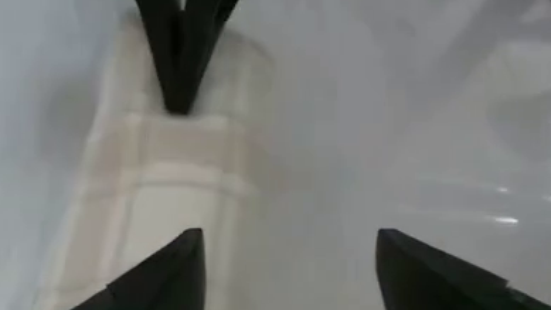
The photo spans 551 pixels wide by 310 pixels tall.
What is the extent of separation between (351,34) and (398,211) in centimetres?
13.9

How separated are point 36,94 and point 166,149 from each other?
11.5 centimetres

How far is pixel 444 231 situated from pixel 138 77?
199 millimetres

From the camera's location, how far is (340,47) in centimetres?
33.4

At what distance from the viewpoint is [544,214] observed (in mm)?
311

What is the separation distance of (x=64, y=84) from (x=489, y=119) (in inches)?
11.30

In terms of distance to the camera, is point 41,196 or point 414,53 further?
point 414,53

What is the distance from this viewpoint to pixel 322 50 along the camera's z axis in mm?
328

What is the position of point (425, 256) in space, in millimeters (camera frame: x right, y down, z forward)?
(29, 20, 89)

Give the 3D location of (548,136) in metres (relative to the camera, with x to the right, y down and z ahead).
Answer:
(0.201, -0.013, 0.349)

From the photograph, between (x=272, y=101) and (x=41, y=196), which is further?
(x=272, y=101)

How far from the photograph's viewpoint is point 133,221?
0.170 meters

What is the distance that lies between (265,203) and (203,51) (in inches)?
3.87

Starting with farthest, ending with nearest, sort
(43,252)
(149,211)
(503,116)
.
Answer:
(503,116) > (43,252) > (149,211)

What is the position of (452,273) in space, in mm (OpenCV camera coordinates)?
(31, 21, 81)

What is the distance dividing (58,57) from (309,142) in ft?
0.520

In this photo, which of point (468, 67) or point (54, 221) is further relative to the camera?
point (468, 67)

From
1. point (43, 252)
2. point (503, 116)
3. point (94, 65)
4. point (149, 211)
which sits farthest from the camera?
point (503, 116)

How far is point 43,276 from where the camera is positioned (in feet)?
0.679

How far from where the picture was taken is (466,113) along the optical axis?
1.103 ft

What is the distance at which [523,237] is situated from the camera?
29.6cm

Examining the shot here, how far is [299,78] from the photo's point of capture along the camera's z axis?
0.309m

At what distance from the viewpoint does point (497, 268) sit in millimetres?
280
